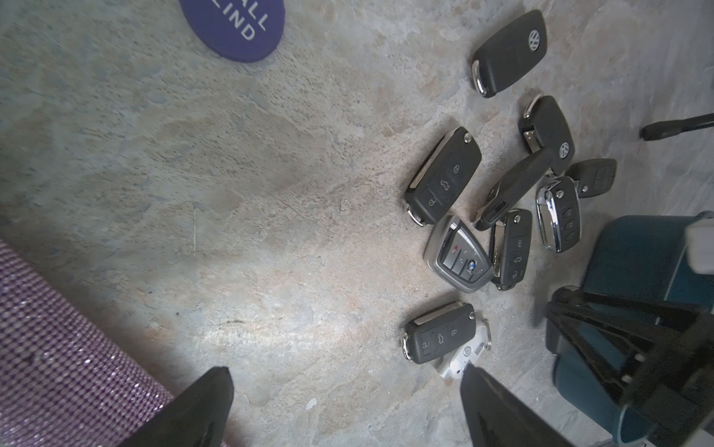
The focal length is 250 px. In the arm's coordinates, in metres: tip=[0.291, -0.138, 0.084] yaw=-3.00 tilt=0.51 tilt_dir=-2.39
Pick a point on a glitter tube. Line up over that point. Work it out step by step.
Glitter tube: at (57, 348)
Where the gripper would land: (301, 298)
Gap right in the picture ≈ -0.098 m
Gap up in the picture ≈ 0.011 m (measured in the arm's xy plane; from this camera angle, the point appears below the landing spot)
Picture right, in the arm's axes = (cos(yaw), sin(yaw)) = (cos(-3.00), sin(-3.00)) = (-0.990, -0.141)
Picture up, in the arm's axes = (-sin(yaw), cos(yaw)) = (0.141, -0.990)
Move = gap right × picture right + gap up × picture up = -0.098 × (-0.990, -0.141) + 0.011 × (0.141, -0.990) = (0.099, 0.003) m
New position = tip + move = (0.291, -0.138) + (0.099, 0.003) = (0.390, -0.135) m
Distance to move = √(0.099² + 0.003²) = 0.099 m
Lined up before moving (within 0.02 m)? 0.099 ≥ 0.02, so no
